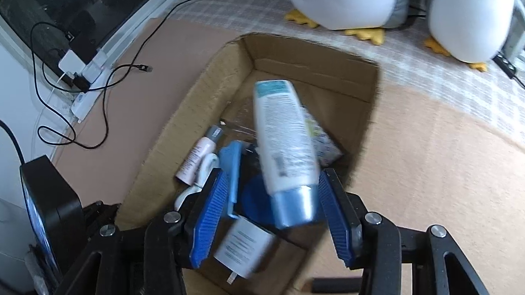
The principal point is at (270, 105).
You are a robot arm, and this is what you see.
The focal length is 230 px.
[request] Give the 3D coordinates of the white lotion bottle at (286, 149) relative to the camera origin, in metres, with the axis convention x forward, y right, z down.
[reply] [0.186, 0.012, 0.029]
